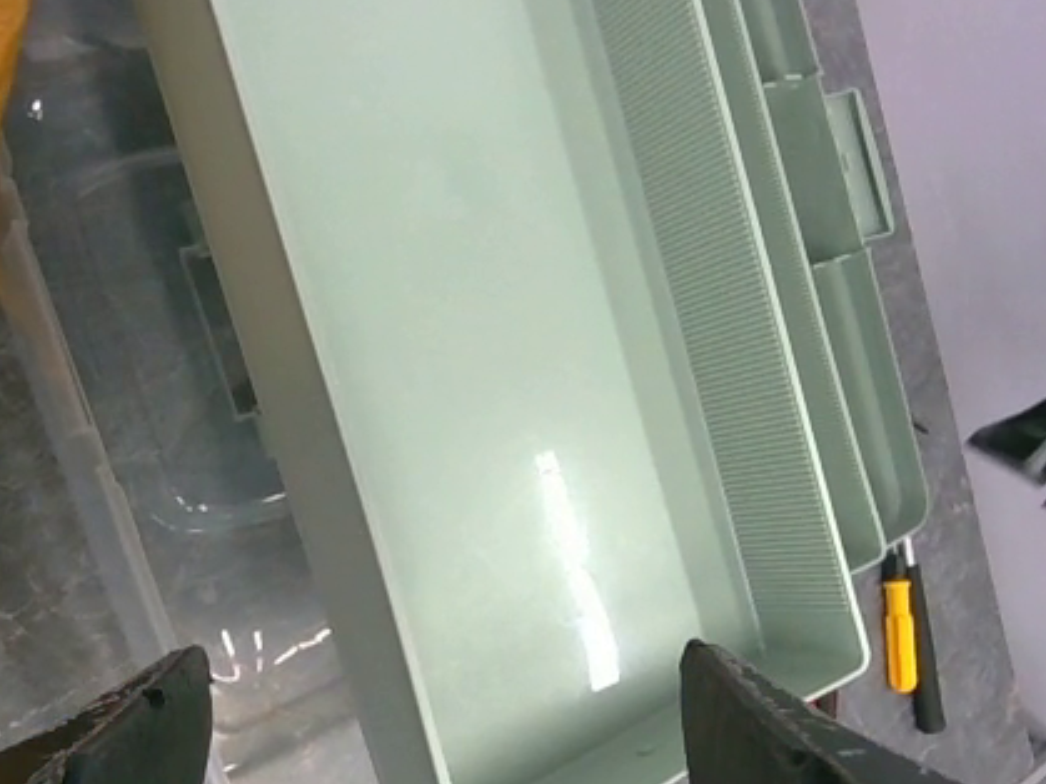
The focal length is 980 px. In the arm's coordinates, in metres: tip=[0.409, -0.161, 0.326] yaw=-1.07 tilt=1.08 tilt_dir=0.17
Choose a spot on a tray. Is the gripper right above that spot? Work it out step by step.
Tray: pixel (493, 435)
Going straight down, the gripper lands at: (66, 661)
Error right in the image ≈ 0.087 m
Error up in the image ≈ 0.070 m
Image right, in the arm's axes = (cos(yaw), sin(yaw)) = (cos(-1.07), sin(-1.07)) = (0.480, -0.877)
Image up, in the arm's axes = (-sin(yaw), cos(yaw)) = (0.877, 0.480)
Move = error right · image right + error up · image up = 0.087 · (0.480, -0.877) + 0.070 · (0.877, 0.480) = (0.103, -0.043) m
Goal = tip + move = (0.409, -0.161) + (0.103, -0.043) = (0.512, -0.204) m
Length of the move = √(0.103² + (-0.043)²) = 0.112 m
Lined up (within 0.02 m)? 0.112 ≥ 0.02, so no
